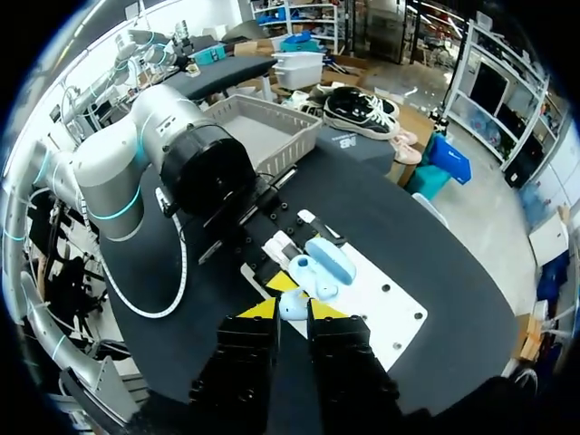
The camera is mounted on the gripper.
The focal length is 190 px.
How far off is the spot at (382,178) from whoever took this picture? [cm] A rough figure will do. 38 cm
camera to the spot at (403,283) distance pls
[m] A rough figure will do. 0.28 m
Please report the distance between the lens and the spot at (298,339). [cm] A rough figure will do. 26 cm
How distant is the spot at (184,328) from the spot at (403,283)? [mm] 397 mm
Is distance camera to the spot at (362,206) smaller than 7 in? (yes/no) no
